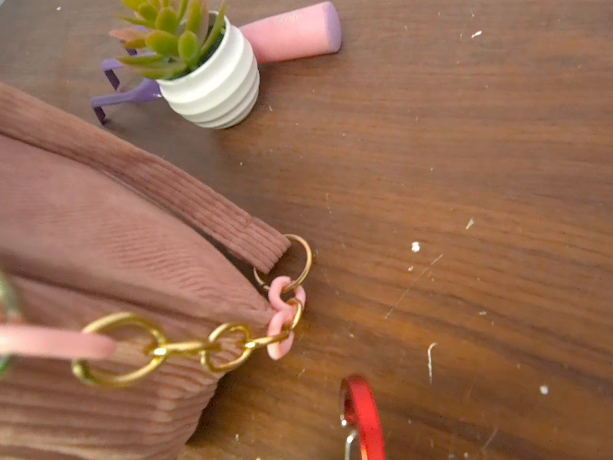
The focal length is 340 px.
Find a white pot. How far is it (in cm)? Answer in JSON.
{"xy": [213, 95], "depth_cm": 21.7}
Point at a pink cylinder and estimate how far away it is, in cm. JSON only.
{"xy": [297, 34], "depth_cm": 23.3}
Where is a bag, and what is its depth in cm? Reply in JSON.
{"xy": [111, 250], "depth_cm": 12.1}
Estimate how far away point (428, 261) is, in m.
0.17
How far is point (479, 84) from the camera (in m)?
0.20
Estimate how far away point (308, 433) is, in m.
0.16
